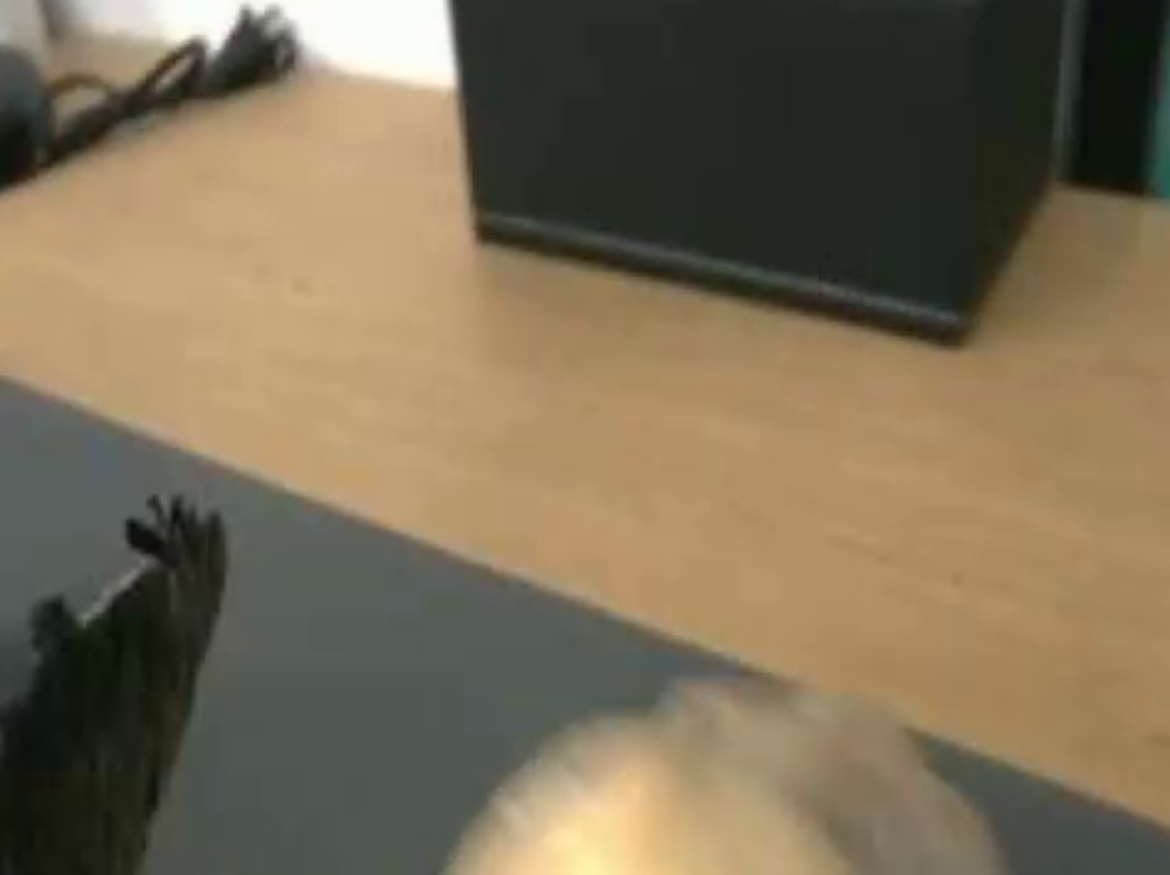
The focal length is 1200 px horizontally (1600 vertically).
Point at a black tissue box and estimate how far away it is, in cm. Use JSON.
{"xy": [758, 100], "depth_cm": 40.9}
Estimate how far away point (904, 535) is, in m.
0.328
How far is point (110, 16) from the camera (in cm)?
75.7
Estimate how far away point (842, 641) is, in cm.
30.1
